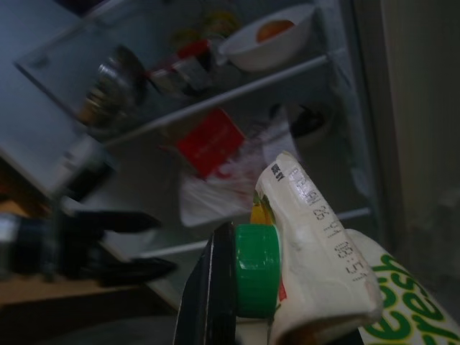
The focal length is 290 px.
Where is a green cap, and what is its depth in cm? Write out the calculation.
Pixel: (257, 248)
Endpoints: (258, 224), (258, 318)
Size in the image = 318 - 224 = 94 px
True size: about 2.4 cm
Distance from the camera = focal length * true size / size in the image = 290 * 2.4 / 94 = 7.4 cm
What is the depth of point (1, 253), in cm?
24.9
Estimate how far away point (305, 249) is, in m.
0.068
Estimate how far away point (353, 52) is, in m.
0.243
